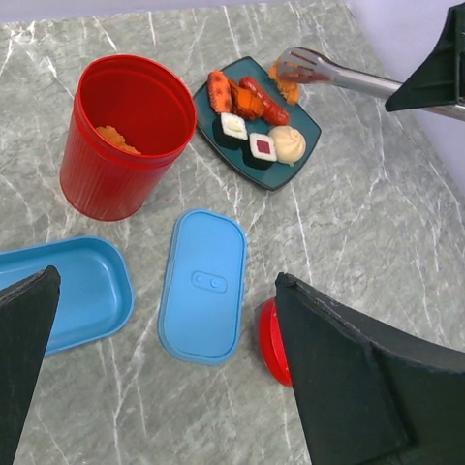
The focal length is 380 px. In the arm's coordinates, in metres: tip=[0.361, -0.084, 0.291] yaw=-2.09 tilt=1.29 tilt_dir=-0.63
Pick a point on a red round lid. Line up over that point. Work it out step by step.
Red round lid: pixel (269, 333)
Spot straight below the gripper: (81, 344)
Gap right in the picture ≈ 0.193 m
Gap up in the picture ≈ 0.017 m
Picture right, in the arm's axes = (cos(yaw), sin(yaw)) = (cos(-2.09), sin(-2.09)) = (-0.496, -0.868)
Picture up, in the arm's axes = (-sin(yaw), cos(yaw)) = (0.868, -0.496)
Move = gap right × picture right + gap up × picture up = 0.193 × (-0.496, -0.868) + 0.017 × (0.868, -0.496) = (-0.081, -0.176) m
Goal = tip + move = (0.361, -0.084) + (-0.081, -0.176) = (0.280, -0.260) m
Length of the move = √((-0.081)² + (-0.176)²) = 0.194 m
Already lined up (within 0.02 m)? 0.194 ≥ 0.02, so no
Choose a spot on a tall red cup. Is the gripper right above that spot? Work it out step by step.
Tall red cup: pixel (127, 92)
Spot straight below the gripper: (81, 344)
Gap right in the picture ≈ 0.007 m
Gap up in the picture ≈ 0.236 m
Picture right, in the arm's axes = (cos(yaw), sin(yaw)) = (cos(-2.09), sin(-2.09)) = (-0.496, -0.868)
Picture up, in the arm's axes = (-sin(yaw), cos(yaw)) = (0.868, -0.496)
Move = gap right × picture right + gap up × picture up = 0.007 × (-0.496, -0.868) + 0.236 × (0.868, -0.496) = (0.201, -0.123) m
Goal = tip + move = (0.361, -0.084) + (0.201, -0.123) = (0.562, -0.207) m
Length of the move = √(0.201² + (-0.123)²) = 0.236 m
Lined up (within 0.02 m)? 0.236 ≥ 0.02, so no
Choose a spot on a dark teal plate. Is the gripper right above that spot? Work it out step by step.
Dark teal plate: pixel (277, 174)
Spot straight below the gripper: (81, 344)
Gap right in the picture ≈ 0.247 m
Gap up in the picture ≈ 0.247 m
Picture right, in the arm's axes = (cos(yaw), sin(yaw)) = (cos(-2.09), sin(-2.09)) = (-0.496, -0.868)
Picture up, in the arm's axes = (-sin(yaw), cos(yaw)) = (0.868, -0.496)
Move = gap right × picture right + gap up × picture up = 0.247 × (-0.496, -0.868) + 0.247 × (0.868, -0.496) = (0.092, -0.337) m
Goal = tip + move = (0.361, -0.084) + (0.092, -0.337) = (0.453, -0.421) m
Length of the move = √(0.092² + (-0.337)²) = 0.349 m
Lined up (within 0.02 m)? 0.349 ≥ 0.02, so no
